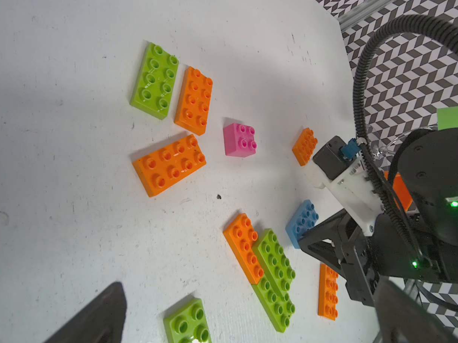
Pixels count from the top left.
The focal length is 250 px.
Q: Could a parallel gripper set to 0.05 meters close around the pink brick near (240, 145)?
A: yes
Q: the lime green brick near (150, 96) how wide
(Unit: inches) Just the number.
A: 1.2
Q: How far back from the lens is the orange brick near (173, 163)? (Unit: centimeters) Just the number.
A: 22.6
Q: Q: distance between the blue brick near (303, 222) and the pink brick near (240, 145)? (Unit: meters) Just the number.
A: 0.151
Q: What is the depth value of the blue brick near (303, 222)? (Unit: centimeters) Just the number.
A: 35.3
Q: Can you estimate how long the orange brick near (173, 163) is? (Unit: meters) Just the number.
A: 0.062
